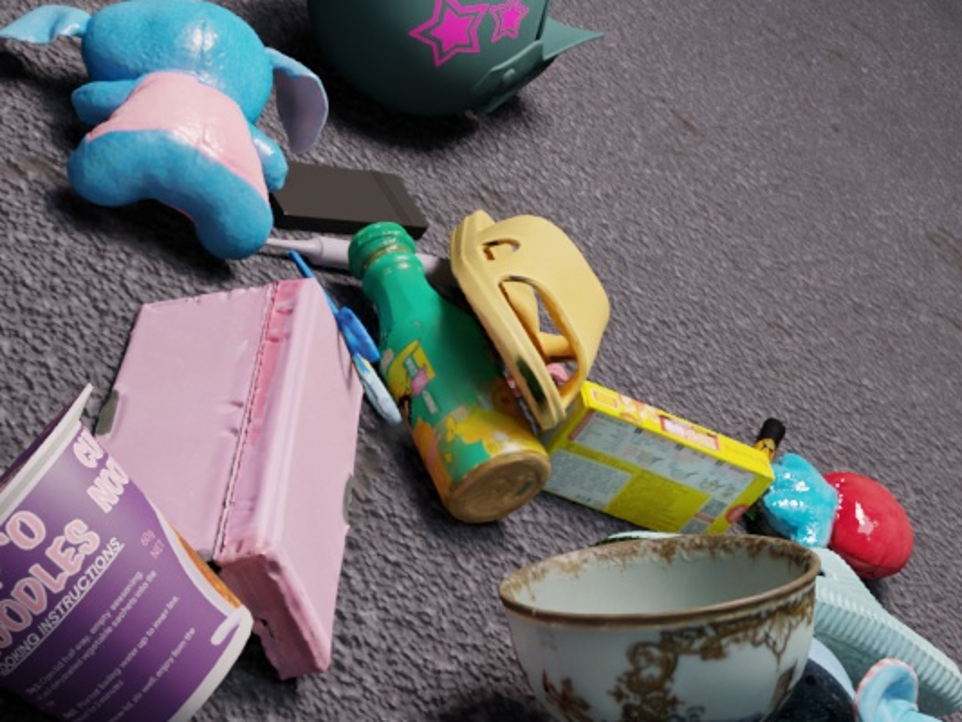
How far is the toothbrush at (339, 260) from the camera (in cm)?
111.0
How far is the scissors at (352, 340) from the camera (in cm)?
100.1
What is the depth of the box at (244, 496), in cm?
88.1
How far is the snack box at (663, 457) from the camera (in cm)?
106.6
